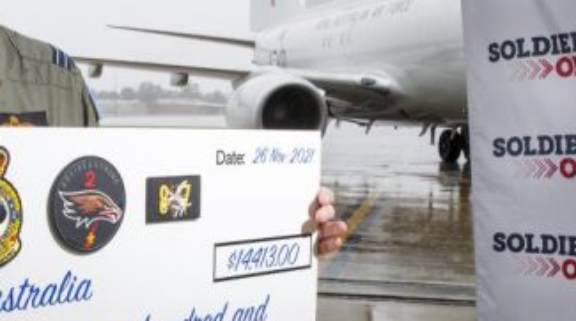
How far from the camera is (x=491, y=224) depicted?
3.74m

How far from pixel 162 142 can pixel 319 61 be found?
54.7 ft

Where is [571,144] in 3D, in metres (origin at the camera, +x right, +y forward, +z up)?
(1.10, 3.48, 0.05)

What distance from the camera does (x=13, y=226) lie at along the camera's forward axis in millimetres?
1554

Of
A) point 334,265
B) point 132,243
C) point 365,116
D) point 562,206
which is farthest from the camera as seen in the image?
point 365,116

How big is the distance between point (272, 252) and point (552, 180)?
186 cm

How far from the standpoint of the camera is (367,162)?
990 inches

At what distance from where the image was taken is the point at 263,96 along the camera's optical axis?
1359 cm

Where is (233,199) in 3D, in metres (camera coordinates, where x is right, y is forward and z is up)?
(-0.13, 1.95, -0.09)

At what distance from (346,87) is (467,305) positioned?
9220mm

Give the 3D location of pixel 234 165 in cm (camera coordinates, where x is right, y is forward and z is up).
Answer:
(-13, 195, -1)

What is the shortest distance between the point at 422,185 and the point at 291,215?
15.3 meters

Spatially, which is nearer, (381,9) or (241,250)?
(241,250)

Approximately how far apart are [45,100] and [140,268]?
54 cm

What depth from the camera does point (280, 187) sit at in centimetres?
203

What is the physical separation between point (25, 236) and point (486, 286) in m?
2.60

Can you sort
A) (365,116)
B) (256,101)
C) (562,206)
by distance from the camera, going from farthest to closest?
1. (365,116)
2. (256,101)
3. (562,206)

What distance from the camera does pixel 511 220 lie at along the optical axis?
12.1ft

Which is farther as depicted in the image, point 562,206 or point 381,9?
point 381,9

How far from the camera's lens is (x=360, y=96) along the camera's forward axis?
52.1ft

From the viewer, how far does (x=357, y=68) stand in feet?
54.2

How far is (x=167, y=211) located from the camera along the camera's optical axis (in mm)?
1814

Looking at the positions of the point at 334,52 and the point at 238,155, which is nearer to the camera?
the point at 238,155
